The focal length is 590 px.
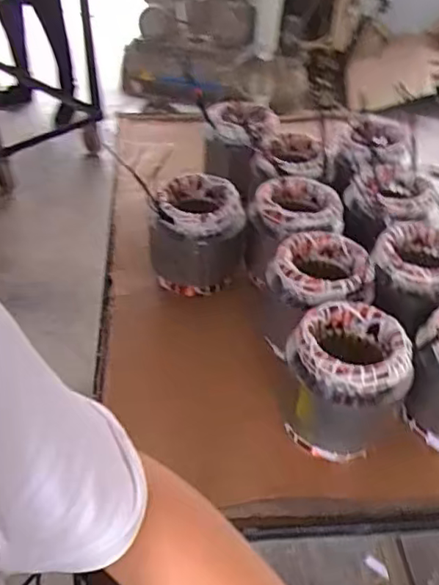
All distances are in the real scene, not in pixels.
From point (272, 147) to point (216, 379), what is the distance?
447 mm

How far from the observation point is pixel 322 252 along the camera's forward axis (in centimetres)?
87.0

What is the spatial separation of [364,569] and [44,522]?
56.99 inches

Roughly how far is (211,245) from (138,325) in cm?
20.2

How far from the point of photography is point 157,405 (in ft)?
3.414

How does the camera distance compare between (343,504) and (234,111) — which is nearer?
(343,504)

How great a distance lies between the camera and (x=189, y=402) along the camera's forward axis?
3.378ft

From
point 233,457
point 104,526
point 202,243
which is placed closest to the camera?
point 104,526

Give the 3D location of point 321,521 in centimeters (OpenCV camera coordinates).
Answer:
(12.3, 27.4, 69.7)

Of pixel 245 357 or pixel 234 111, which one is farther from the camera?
pixel 234 111

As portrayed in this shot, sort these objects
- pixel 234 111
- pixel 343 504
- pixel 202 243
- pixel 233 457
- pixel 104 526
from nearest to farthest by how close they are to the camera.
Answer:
pixel 104 526
pixel 343 504
pixel 202 243
pixel 233 457
pixel 234 111

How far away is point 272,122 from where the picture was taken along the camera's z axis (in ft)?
3.873

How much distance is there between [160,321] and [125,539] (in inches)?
28.13

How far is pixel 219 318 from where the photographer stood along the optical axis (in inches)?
38.87

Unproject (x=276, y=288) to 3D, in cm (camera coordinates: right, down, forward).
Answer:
(8.2, -0.6, 84.2)

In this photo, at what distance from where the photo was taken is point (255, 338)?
954 millimetres

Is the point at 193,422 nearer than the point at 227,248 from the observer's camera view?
No

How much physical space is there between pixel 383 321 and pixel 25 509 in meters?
0.569

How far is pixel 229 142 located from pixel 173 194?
0.242 m

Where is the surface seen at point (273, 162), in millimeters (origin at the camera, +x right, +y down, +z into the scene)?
(96, -232, 1045)

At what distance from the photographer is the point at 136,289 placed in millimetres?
1019

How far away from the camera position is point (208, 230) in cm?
90.4

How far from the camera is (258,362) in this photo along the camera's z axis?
96.8cm
